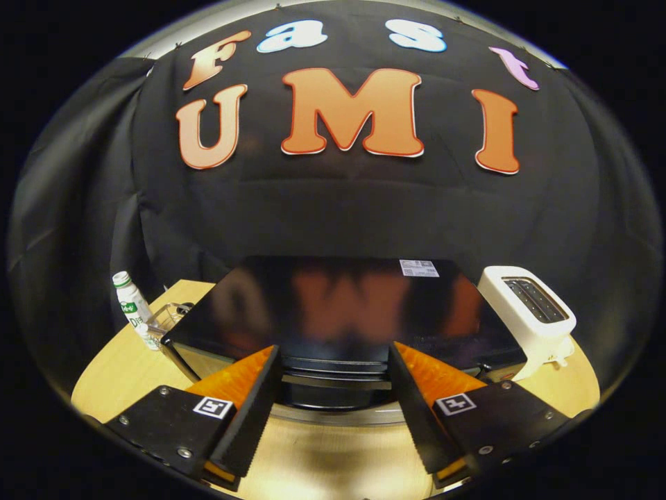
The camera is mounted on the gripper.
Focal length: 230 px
point (356, 319) camera depth ... 166 millimetres
point (162, 241) camera depth ... 747 millimetres
point (450, 195) camera depth ... 502 millimetres
point (289, 289) camera depth ... 206 millimetres
point (442, 200) camera depth ... 511 millimetres
point (262, 376) camera depth ... 93 millimetres
point (288, 239) depth from viewpoint ... 636 millimetres
